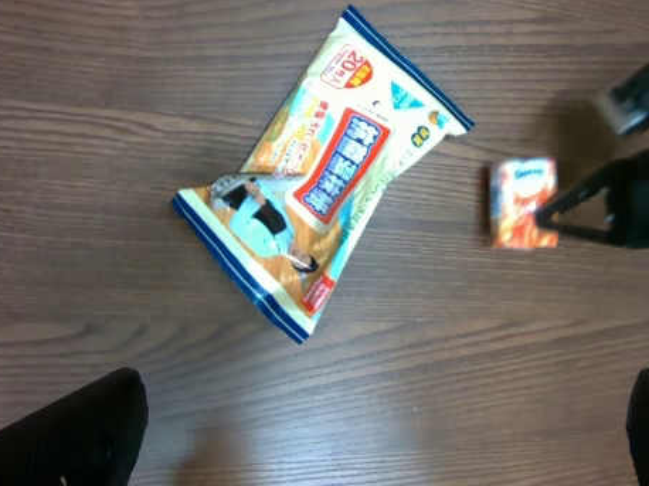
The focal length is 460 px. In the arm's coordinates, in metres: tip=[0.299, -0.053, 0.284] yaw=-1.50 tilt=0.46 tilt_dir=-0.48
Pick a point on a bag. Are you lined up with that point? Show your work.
Bag: pixel (320, 174)
Going straight down, the gripper lands at: (291, 257)
Offset right in the picture ≈ 0.023 m
Offset up in the picture ≈ 0.060 m
Picture right, in the arm's axes = (cos(yaw), sin(yaw)) = (cos(-1.50), sin(-1.50)) = (0.071, -0.997)
Picture up, in the arm's axes = (-sin(yaw), cos(yaw)) = (0.997, 0.071)
Move = offset right * picture right + offset up * picture up = 0.023 * (0.071, -0.997) + 0.060 * (0.997, 0.071) = (0.061, -0.019) m
New position = tip + move = (0.299, -0.053) + (0.061, -0.019) = (0.360, -0.072) m
Distance to move = sqrt(0.061^2 + (-0.019)^2) = 0.064 m
Lined up (within 0.02 m)? 0.064 >= 0.02, so no
